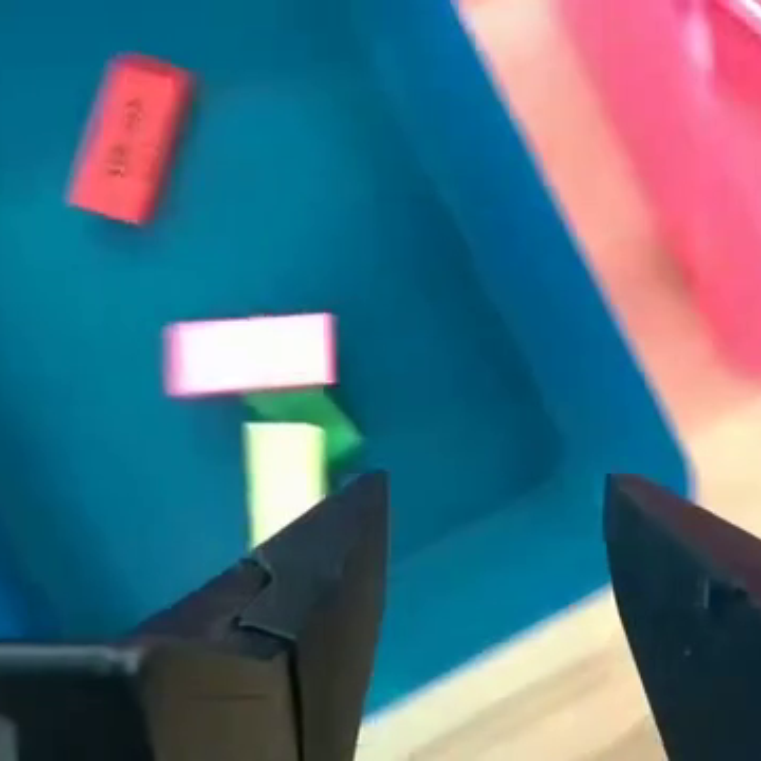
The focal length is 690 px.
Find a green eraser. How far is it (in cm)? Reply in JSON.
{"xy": [303, 404], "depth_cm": 20.7}
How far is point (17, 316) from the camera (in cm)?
20.5
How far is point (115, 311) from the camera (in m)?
0.208
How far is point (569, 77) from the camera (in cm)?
22.0
